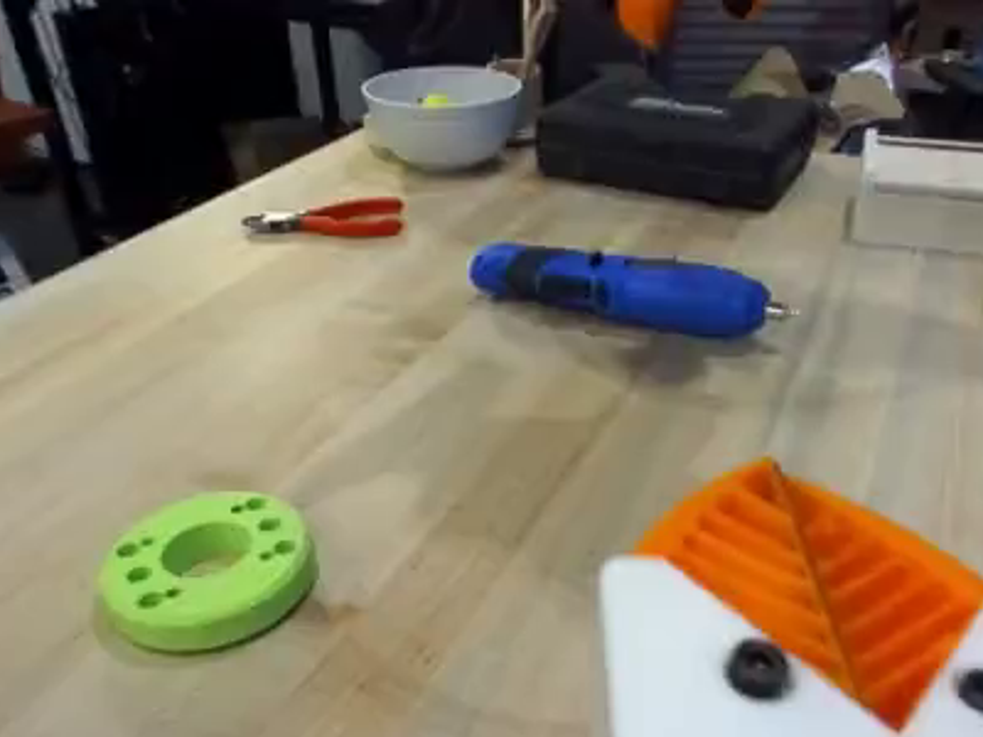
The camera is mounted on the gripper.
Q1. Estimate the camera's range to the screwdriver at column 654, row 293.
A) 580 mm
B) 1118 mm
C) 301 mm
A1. A)

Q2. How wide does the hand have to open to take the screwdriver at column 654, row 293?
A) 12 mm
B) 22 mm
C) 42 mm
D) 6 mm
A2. C)

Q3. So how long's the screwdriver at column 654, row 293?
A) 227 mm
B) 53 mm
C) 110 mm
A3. A)

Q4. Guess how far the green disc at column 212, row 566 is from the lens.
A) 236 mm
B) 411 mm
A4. B)

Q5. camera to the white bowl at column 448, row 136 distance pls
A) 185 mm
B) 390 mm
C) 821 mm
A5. C)

